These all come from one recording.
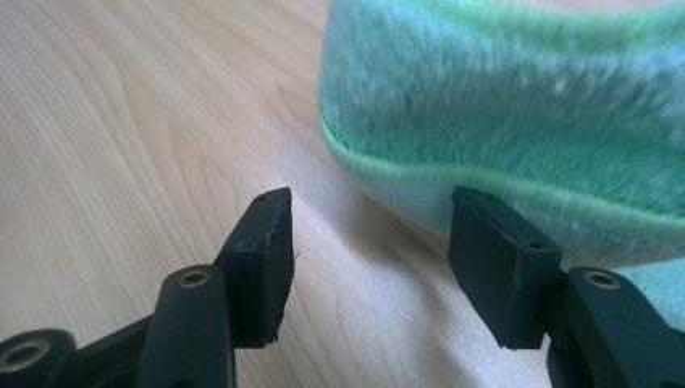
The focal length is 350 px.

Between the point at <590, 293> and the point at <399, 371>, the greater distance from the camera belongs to the point at <399, 371>.
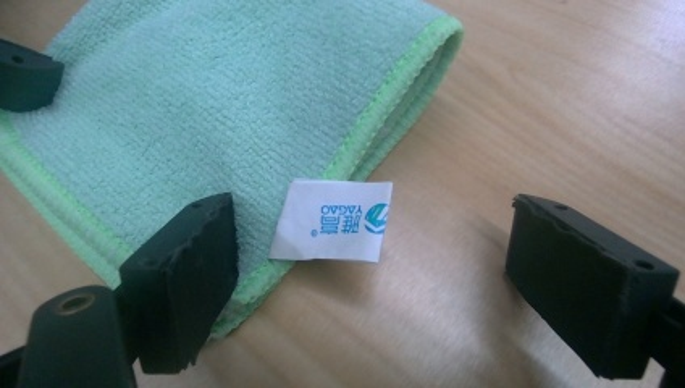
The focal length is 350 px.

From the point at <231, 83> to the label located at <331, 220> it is 5.1 cm.
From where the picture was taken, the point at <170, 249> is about 6.4 cm away.
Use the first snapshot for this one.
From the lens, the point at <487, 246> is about 8.1 cm away.
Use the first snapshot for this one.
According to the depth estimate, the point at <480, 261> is 8.4 cm from the camera.
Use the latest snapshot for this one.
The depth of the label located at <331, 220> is 8.4 cm.
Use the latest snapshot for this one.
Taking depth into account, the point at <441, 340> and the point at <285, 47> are 9.2 cm apart.
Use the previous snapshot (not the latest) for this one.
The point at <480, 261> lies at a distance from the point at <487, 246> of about 0.5 cm.
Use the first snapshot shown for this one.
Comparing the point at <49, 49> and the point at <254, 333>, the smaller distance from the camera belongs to the point at <254, 333>.
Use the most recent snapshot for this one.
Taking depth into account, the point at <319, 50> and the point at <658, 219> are 11.5 cm apart.
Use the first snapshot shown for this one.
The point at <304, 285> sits 13.9 cm from the camera.
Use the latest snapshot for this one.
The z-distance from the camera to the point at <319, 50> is 10.0 cm.
